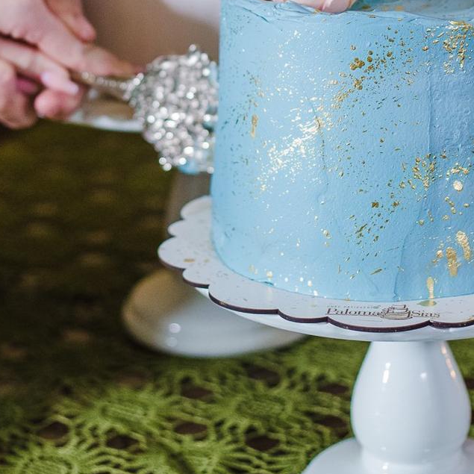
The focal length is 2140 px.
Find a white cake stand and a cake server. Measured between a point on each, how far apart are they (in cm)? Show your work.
White cake stand: pixel (414, 390), depth ≈ 104.9 cm
Cake server: pixel (171, 107), depth ≈ 113.3 cm
Offset across the image ≈ 18.1 cm
Depth offset = 113.3 − 104.9 = 8.4 cm
Straight-line distance = √(offset across the image² + depth offset²) = √(18.1² + 8.4²) = 20.0 cm
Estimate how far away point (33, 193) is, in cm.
151.1
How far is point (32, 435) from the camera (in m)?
1.144
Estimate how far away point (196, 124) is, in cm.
113.1
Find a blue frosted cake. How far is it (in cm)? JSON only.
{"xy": [401, 137], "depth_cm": 98.6}
